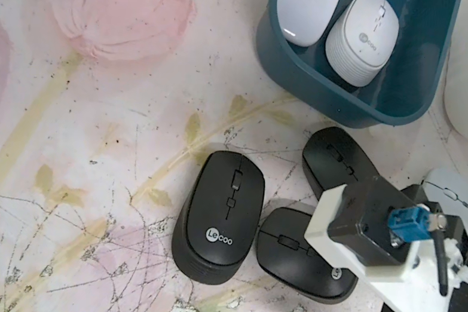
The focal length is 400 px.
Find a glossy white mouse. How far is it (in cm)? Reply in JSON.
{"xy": [362, 37], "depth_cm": 36.9}
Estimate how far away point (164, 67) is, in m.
0.330
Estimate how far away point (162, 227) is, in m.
0.311
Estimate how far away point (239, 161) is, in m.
0.324
